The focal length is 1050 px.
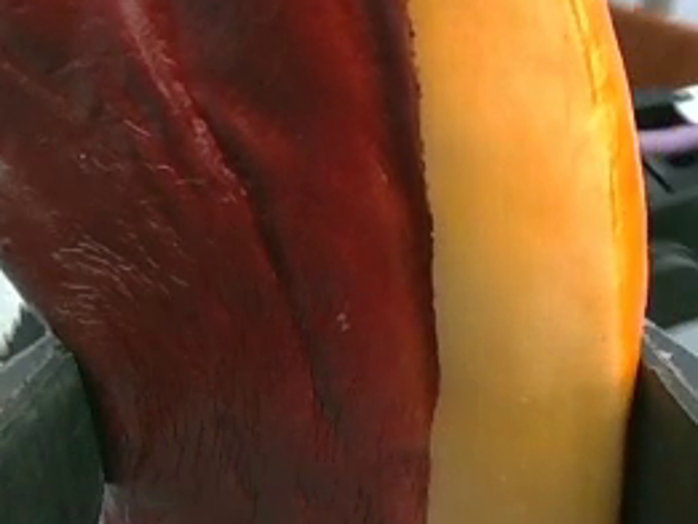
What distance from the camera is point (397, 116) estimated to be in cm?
10.4

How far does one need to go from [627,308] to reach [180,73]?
0.054m

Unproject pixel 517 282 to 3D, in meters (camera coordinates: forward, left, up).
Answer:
(0.111, -0.018, -0.002)

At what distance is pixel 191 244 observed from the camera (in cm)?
11.7

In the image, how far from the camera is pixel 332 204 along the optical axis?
10.9 cm

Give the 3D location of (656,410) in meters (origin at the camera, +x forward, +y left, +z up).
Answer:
(0.119, -0.035, -0.017)

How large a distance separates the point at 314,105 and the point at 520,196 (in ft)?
0.075

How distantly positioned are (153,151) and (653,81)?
1.695 ft

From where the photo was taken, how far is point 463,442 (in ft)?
0.393

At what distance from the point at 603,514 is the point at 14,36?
8.4 cm

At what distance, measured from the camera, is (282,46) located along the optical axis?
0.103m

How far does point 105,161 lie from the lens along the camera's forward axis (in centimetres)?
11.3

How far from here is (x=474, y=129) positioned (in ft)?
0.342

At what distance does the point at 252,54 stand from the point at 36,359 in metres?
0.048

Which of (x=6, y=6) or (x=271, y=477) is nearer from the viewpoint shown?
(x=6, y=6)

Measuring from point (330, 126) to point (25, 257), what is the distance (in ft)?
0.133

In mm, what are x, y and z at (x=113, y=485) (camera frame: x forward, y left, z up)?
(140, 31, -29)

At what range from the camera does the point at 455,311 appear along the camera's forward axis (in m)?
0.113

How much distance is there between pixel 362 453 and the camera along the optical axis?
0.124 meters
